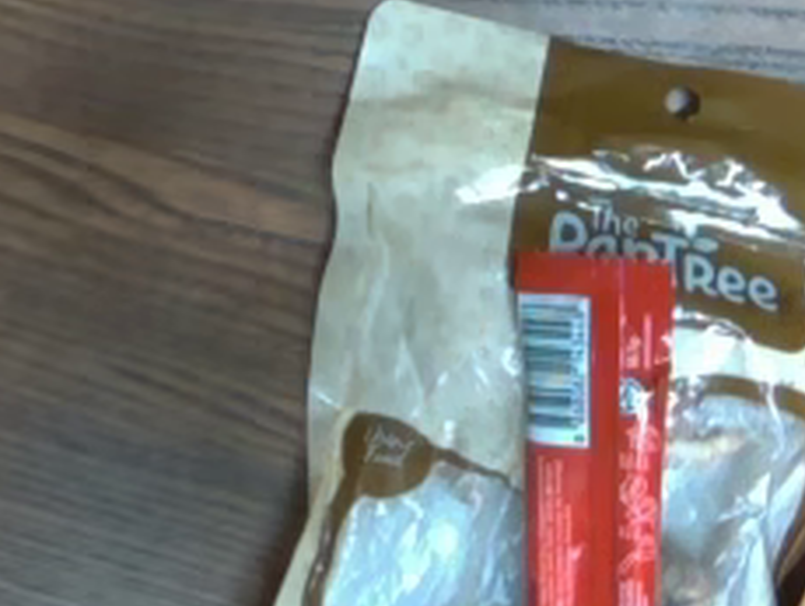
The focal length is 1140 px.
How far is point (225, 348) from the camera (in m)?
0.289
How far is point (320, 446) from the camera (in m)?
0.282
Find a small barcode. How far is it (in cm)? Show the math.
Location: (558, 313)
Opposite edges: (554, 295), (554, 443)
Size in the image = 443 - 295 = 148 px
True size ≈ 3.2 cm
Depth = focal length * true size / size in the image = 1140 * 3.2 / 148 = 24.6 cm
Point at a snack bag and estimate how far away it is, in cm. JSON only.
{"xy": [526, 145], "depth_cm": 26.5}
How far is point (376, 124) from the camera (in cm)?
27.2
